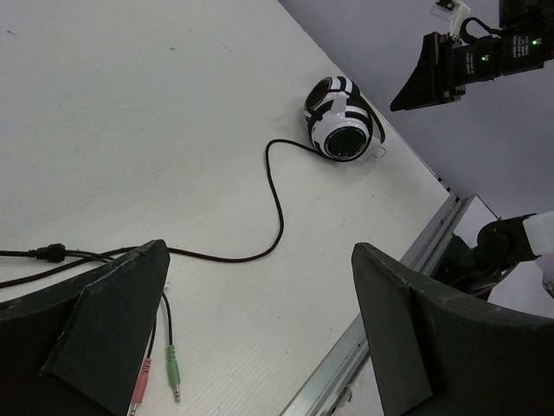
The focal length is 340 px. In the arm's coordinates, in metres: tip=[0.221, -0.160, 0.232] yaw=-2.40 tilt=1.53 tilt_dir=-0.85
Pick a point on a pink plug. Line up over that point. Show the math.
Pink plug: pixel (141, 394)
Going straight down, the gripper lands at: (152, 356)
Error right in the picture ≈ -0.004 m
Error up in the picture ≈ -0.032 m
Picture right, in the arm's axes = (cos(yaw), sin(yaw)) = (cos(-2.40), sin(-2.40)) = (-0.737, -0.675)
Picture up, in the arm's axes = (-sin(yaw), cos(yaw)) = (0.675, -0.737)
Move = error right · picture right + error up · picture up = -0.004 · (-0.737, -0.675) + (-0.032) · (0.675, -0.737) = (-0.019, 0.026) m
Goal = tip + move = (0.221, -0.160) + (-0.019, 0.026) = (0.202, -0.134) m
Distance to move = √((-0.019)² + 0.026²) = 0.032 m
Lined up before moving (within 0.02 m)? 0.032 ≥ 0.02, so no
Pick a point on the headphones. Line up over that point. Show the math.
Headphones: pixel (339, 116)
Going straight down, the gripper lands at: (152, 356)
Error right in the picture ≈ 0.185 m
Error up in the picture ≈ 0.342 m
Picture right, in the arm's axes = (cos(yaw), sin(yaw)) = (cos(-2.40), sin(-2.40)) = (-0.737, -0.675)
Picture up, in the arm's axes = (-sin(yaw), cos(yaw)) = (0.675, -0.737)
Move = error right · picture right + error up · picture up = 0.185 · (-0.737, -0.675) + 0.342 · (0.675, -0.737) = (0.095, -0.377) m
Goal = tip + move = (0.221, -0.160) + (0.095, -0.377) = (0.316, -0.537) m
Distance to move = √(0.095² + (-0.377)²) = 0.389 m
Lined up before moving (within 0.02 m)? 0.389 ≥ 0.02, so no
